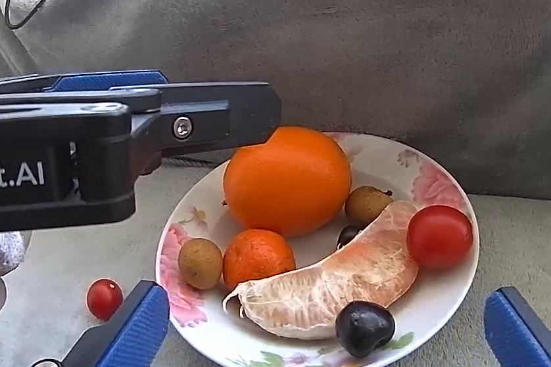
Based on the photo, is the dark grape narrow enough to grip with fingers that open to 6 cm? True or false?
True
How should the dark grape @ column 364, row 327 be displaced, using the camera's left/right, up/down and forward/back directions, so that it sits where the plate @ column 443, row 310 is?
3.8 cm right, 0.1 cm up and 1.4 cm forward
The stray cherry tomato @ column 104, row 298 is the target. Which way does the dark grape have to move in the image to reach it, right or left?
Left
